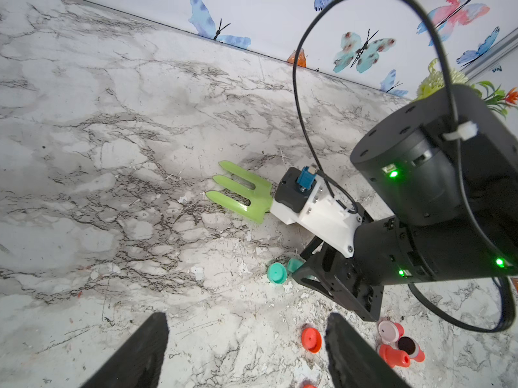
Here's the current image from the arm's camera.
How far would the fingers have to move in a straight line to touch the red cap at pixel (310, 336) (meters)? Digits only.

0.240

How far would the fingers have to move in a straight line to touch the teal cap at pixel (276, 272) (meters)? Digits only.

0.211

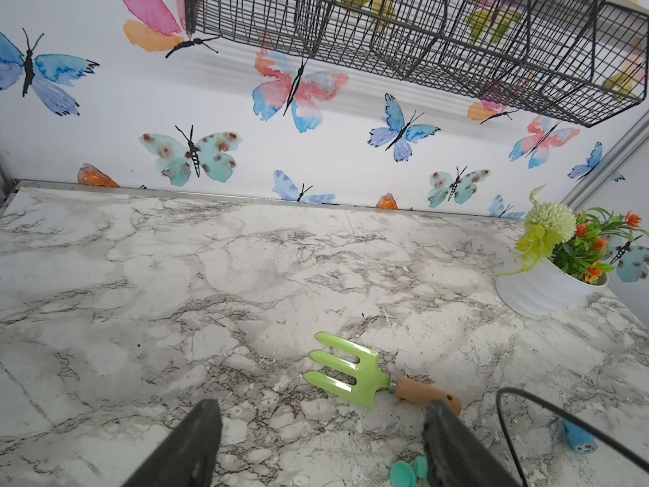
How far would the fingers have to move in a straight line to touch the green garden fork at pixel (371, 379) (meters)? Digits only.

0.305

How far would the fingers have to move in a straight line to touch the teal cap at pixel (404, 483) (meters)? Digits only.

0.293

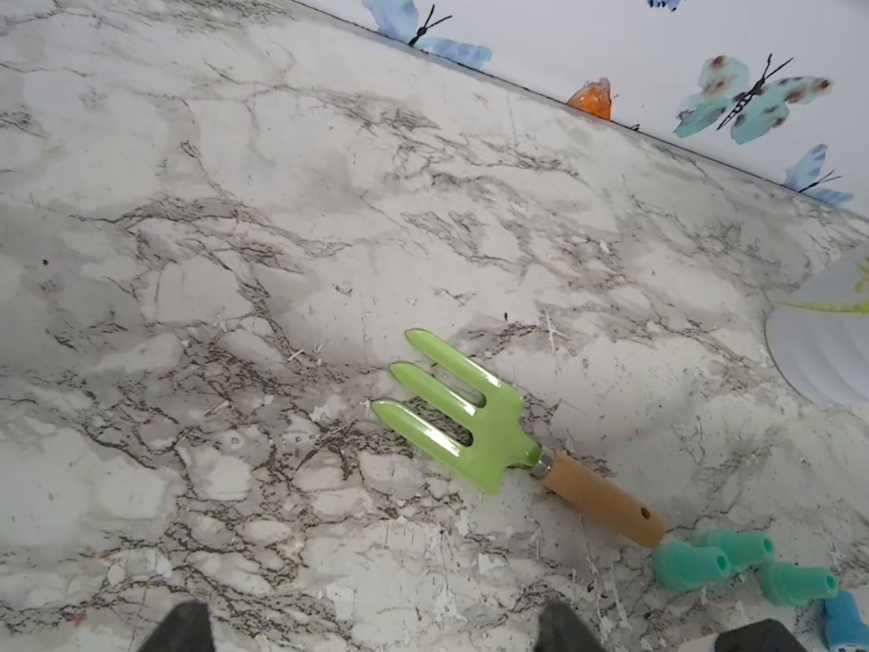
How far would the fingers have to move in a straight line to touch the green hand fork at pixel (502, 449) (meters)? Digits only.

0.255

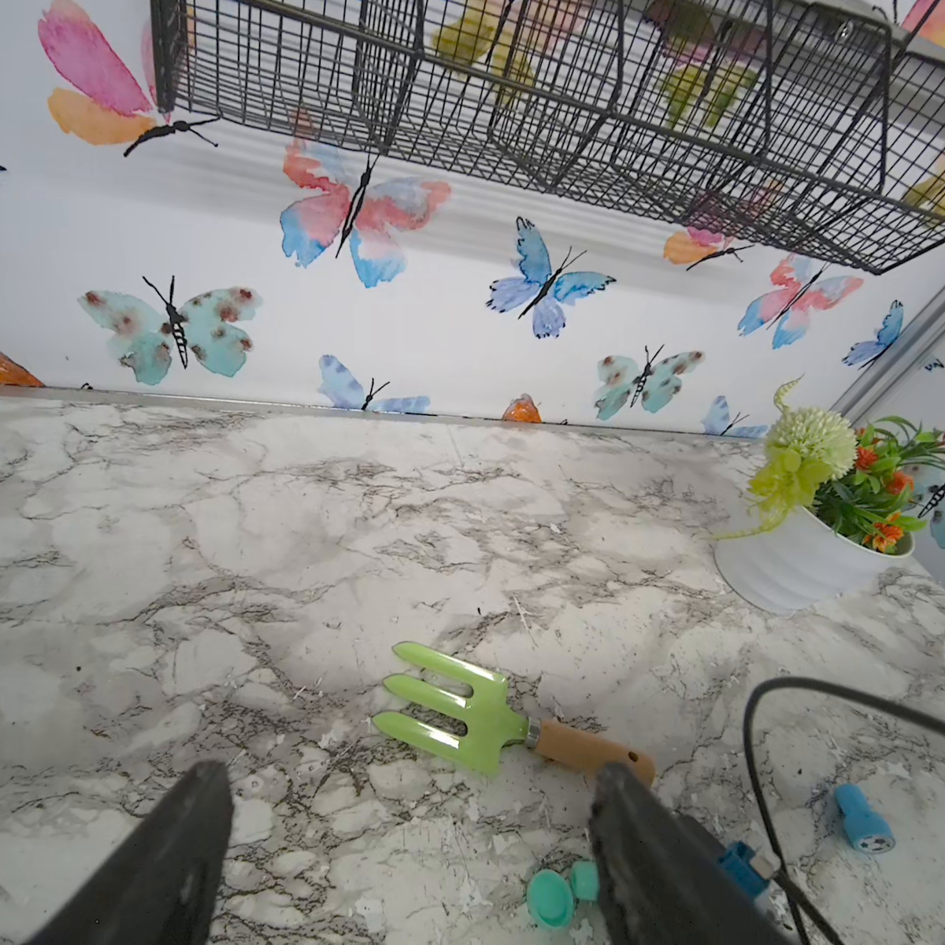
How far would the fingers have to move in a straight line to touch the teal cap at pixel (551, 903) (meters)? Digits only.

0.290

